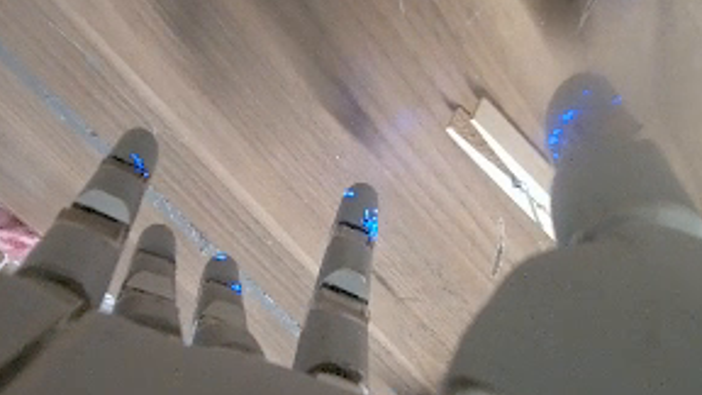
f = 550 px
The clothespin at <503, 167>: more than 14 cm from the lens or not? True or false?
True
Please verify whether the lens is less than 8 cm from the point at <418, 108>. True or false?
False
What is the Euclidean distance between the point at <35, 186> and the clothespin at <503, 167>? Roughly is fine. Tell me briefly.
distance from the point at <35, 186> to the clothespin at <503, 167> is roughly 38 cm
In this photo, does the point at <30, 49> lie less than 10 cm from the point the shot was taken from? True or false?
False
